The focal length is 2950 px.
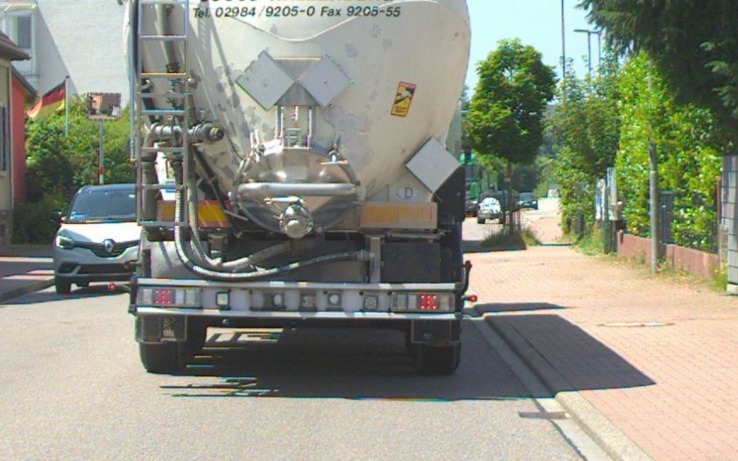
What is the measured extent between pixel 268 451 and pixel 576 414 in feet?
12.7

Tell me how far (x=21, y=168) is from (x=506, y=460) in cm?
5413

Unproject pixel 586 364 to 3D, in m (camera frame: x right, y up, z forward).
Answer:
(1.79, -1.10, 24.28)

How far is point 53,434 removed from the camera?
17.5 metres

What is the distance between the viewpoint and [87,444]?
55.4 ft

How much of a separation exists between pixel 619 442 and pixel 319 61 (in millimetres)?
4009

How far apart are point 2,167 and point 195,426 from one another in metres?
47.3

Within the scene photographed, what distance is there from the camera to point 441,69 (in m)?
20.7

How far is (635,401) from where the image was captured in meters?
20.3

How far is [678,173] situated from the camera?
4602 cm

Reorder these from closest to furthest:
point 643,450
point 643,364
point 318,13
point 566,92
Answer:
point 643,450 < point 318,13 < point 643,364 < point 566,92

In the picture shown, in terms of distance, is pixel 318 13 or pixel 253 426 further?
pixel 318 13

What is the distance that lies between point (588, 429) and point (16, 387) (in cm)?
522

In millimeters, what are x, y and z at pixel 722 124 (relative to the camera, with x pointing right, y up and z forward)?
(4571, 1363, 38096)

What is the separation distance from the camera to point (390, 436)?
17734 mm

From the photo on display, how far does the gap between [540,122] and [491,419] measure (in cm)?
5405

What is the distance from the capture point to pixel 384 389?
21604 mm

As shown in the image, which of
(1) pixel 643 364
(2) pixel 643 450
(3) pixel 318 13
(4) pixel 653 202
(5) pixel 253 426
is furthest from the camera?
(4) pixel 653 202

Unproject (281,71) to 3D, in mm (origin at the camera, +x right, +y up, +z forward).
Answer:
(-603, 1089, 20351)

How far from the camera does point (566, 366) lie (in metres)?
23.9

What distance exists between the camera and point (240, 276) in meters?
20.3

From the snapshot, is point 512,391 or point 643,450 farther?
point 512,391

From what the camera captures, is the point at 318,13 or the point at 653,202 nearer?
the point at 318,13
